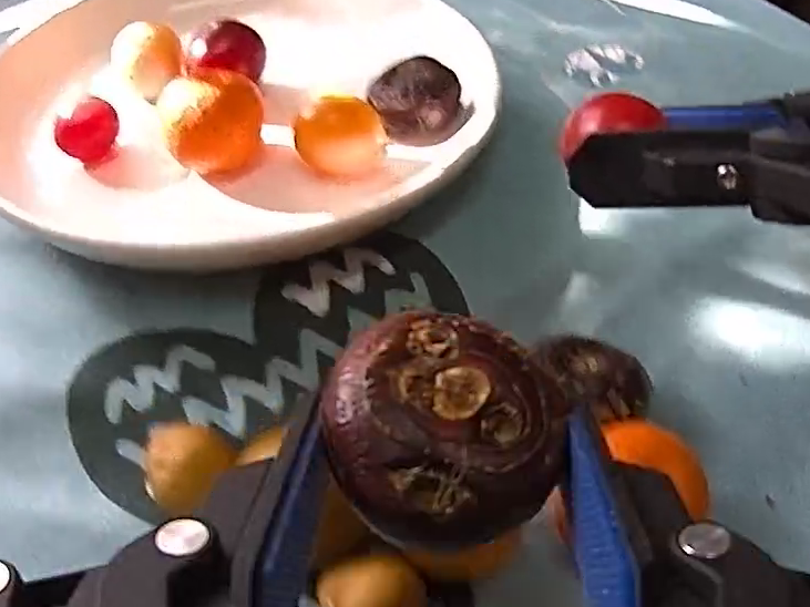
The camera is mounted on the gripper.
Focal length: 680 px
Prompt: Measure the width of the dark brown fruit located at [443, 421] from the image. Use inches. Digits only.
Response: 1.5

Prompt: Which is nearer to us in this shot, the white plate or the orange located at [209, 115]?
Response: orange

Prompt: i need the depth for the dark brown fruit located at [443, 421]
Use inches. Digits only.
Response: 4.0

